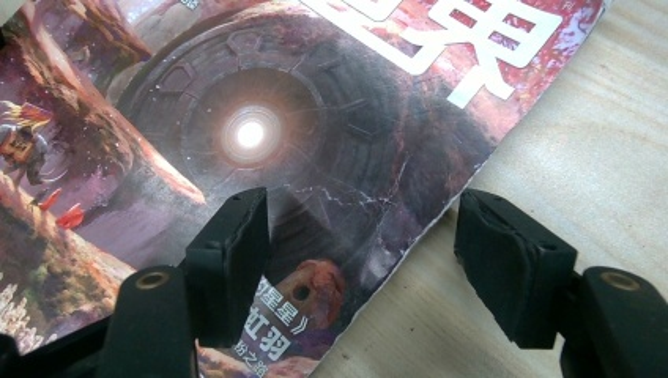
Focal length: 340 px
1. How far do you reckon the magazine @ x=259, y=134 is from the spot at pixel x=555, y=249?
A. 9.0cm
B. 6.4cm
A
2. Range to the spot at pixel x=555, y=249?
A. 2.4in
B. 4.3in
A
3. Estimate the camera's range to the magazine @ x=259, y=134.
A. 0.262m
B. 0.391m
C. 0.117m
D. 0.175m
C
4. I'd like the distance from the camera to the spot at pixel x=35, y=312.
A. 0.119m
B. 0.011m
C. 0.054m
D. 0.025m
A
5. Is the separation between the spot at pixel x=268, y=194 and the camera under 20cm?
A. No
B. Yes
B
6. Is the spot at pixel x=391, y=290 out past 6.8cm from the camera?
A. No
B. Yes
B
